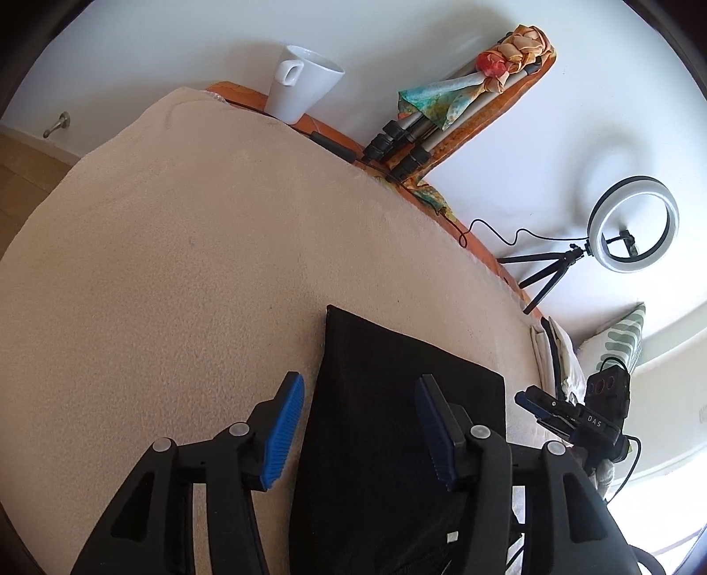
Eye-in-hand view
can see the white mug	yes
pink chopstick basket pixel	not in this picture
estimated depth of the beige towel-covered table at pixel (x=177, y=266) (m)	0.138
measured distance pixel (x=344, y=247) to pixel (x=479, y=378) (m)	0.188
pixel (x=453, y=318) camera distance (m)	0.298
